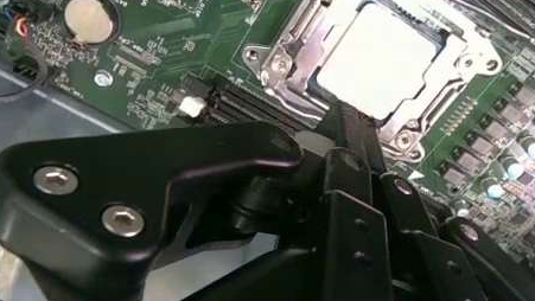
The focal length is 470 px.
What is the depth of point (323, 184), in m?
0.109
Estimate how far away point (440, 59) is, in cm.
21.0
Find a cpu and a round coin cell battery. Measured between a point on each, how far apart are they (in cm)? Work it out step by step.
Cpu: at (382, 61), depth ≈ 20.8 cm
Round coin cell battery: at (89, 19), depth ≈ 19.8 cm
Offset in the image plane ≈ 12.7 cm
Depth offset = 20.8 - 19.8 = 1.0 cm
Straight-line distance = √(offset in the image plane² + depth offset²) = √(12.7² + 1.0²) = 12.7 cm
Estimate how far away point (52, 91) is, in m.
0.217
